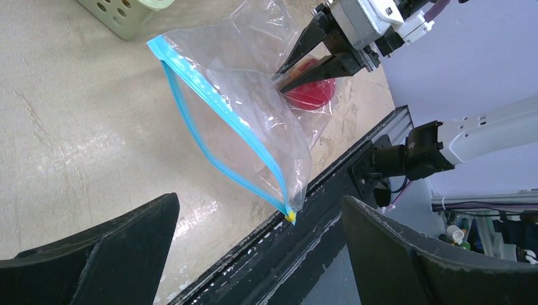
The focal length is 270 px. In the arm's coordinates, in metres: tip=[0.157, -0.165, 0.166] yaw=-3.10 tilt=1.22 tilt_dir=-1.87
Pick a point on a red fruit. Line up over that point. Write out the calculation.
Red fruit: pixel (313, 94)
Going straight down, the gripper lands at: (151, 208)
Error right in the image ≈ 0.185 m
Error up in the image ≈ 0.161 m
Image right, in the arm's axes = (cos(yaw), sin(yaw)) = (cos(-3.10), sin(-3.10)) = (-0.999, -0.042)
Image up, in the arm's axes = (-sin(yaw), cos(yaw)) = (0.042, -0.999)
Move = error right * image right + error up * image up = 0.185 * (-0.999, -0.042) + 0.161 * (0.042, -0.999) = (-0.178, -0.169) m
New position = tip + move = (0.157, -0.165) + (-0.178, -0.169) = (-0.021, -0.334) m
Distance to move = sqrt((-0.178)^2 + (-0.169)^2) = 0.245 m
Already lined up (within 0.02 m)? 0.245 >= 0.02, so no
